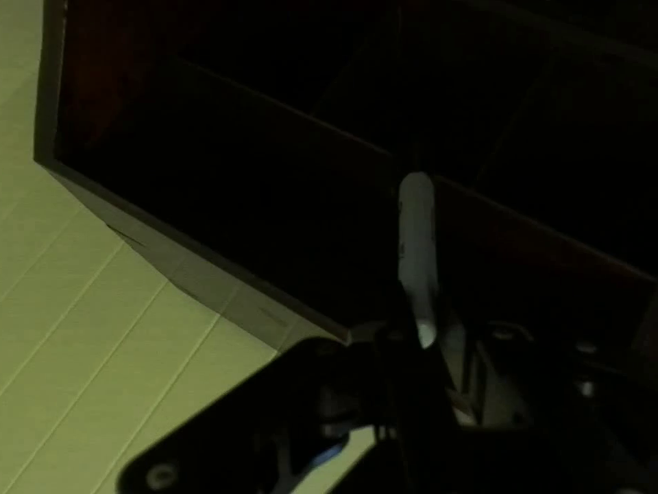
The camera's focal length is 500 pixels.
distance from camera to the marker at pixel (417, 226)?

16.9 centimetres.

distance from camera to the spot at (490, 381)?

11.3 centimetres.

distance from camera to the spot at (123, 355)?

57.8 centimetres.

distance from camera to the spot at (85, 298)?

61.3 centimetres.

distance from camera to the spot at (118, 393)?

56.0 centimetres.

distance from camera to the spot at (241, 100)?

36.9 centimetres.

